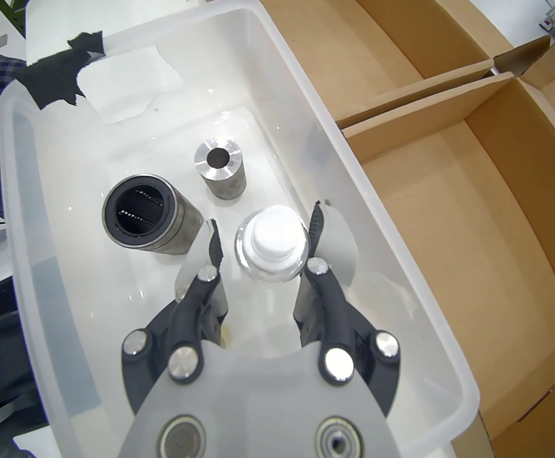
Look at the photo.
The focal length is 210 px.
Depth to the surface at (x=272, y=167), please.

Roughly 21.7 cm.

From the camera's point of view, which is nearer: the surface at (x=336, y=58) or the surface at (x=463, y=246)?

The surface at (x=463, y=246).

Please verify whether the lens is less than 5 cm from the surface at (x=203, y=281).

No.

